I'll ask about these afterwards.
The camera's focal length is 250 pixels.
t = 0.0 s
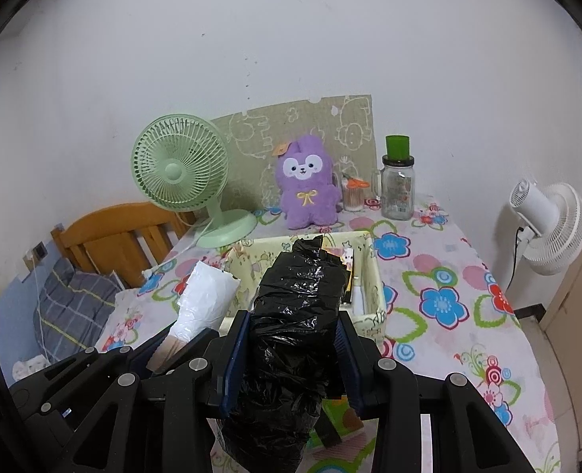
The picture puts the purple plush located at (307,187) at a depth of 53.5cm.
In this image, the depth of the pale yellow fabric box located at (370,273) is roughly 27.2cm.
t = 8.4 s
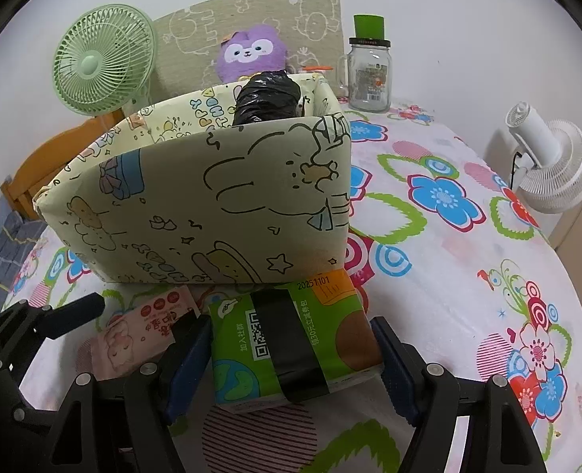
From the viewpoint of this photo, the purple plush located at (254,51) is 34.8cm away.
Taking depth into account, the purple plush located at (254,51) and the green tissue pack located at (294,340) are 46.3cm apart.
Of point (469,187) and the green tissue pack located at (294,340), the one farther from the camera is point (469,187).
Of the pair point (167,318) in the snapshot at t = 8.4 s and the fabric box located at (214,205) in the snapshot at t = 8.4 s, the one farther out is point (167,318) in the snapshot at t = 8.4 s.
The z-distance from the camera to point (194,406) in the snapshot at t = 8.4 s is 9.9cm.
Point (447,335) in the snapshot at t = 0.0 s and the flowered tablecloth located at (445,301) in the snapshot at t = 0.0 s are 6.2cm apart.
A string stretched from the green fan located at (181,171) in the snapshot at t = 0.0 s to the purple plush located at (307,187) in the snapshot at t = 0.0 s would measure 27.2cm.
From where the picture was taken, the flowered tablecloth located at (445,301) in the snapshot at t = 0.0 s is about 30.3cm away.
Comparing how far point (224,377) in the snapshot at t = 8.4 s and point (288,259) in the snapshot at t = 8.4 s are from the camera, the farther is point (288,259) in the snapshot at t = 8.4 s.
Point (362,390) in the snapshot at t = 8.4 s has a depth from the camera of 9.9cm.
